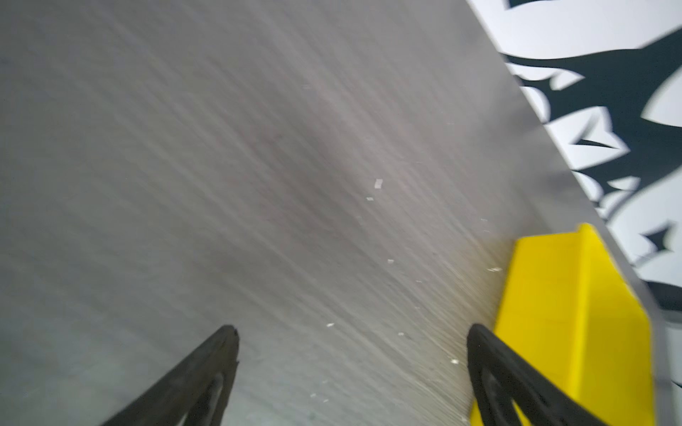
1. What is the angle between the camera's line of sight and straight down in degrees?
Approximately 31°.
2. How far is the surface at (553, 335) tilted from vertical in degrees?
Approximately 9°.
